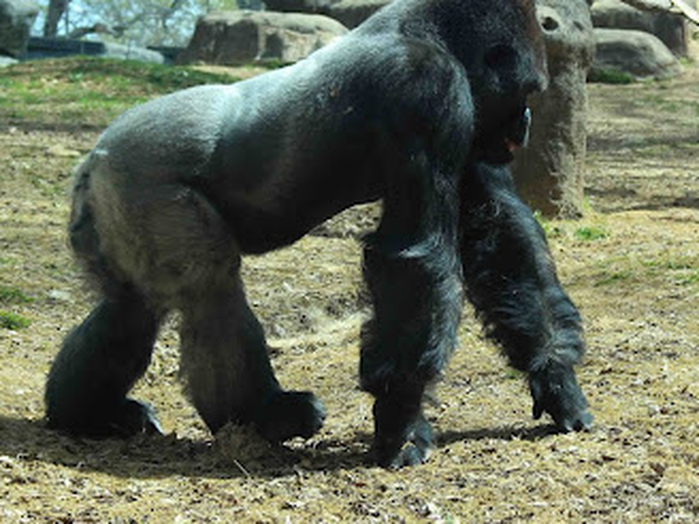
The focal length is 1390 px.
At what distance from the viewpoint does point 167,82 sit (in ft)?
50.7

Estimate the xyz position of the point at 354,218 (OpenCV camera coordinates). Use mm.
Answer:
(39, -312, 9942)

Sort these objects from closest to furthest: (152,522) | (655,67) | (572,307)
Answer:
(152,522)
(572,307)
(655,67)

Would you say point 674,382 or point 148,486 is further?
point 674,382

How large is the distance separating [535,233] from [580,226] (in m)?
3.88

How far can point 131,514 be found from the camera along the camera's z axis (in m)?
4.35

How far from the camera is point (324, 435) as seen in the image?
5.29 metres

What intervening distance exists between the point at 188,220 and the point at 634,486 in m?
1.72

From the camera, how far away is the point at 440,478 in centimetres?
458

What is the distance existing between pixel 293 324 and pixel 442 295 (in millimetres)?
2899

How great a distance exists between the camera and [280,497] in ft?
14.7

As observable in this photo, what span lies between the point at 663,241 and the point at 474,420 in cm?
347

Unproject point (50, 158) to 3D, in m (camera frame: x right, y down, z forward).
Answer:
(-2.37, -0.82, 11.22)

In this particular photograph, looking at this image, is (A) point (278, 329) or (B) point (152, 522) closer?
(B) point (152, 522)

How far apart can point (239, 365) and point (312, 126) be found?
0.90 m

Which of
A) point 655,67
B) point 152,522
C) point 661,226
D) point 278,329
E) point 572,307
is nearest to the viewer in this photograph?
point 152,522

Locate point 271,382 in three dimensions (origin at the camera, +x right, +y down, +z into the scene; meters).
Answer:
(-0.28, 0.43, 5.04)

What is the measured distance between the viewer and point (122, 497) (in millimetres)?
4515

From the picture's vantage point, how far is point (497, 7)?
475cm

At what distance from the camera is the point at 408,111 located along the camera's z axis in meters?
4.45

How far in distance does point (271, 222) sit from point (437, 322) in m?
0.71

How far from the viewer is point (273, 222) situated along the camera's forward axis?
485 cm
